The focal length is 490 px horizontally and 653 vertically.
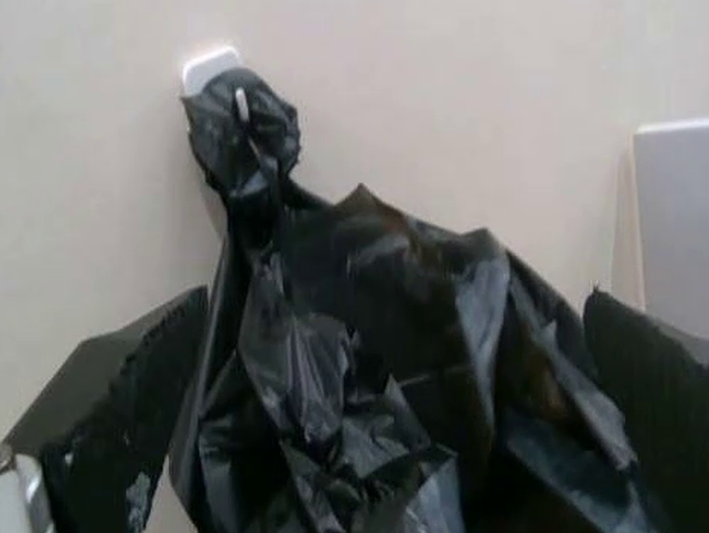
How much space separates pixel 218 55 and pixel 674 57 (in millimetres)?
791

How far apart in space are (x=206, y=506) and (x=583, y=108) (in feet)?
2.078

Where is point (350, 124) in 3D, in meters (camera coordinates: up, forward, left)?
(0.102, 0.481, 0.002)

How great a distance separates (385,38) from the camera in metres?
0.500

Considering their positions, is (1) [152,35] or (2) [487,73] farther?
(2) [487,73]

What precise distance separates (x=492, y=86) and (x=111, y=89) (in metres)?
0.416

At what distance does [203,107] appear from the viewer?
38.0 centimetres

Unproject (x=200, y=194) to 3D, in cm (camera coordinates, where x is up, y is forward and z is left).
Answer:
(4.3, 39.8, 12.3)

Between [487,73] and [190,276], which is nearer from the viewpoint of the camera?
[190,276]

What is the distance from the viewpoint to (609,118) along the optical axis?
0.735 metres

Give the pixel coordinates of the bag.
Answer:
(373, 440)

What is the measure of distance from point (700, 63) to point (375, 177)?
29.24 inches

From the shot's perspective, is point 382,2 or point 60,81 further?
point 382,2

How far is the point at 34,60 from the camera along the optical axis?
331 mm

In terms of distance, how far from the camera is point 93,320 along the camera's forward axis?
1.164 feet

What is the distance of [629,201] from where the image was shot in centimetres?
77.8

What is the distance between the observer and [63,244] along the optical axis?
1.125ft

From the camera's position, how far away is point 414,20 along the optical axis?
0.519 m
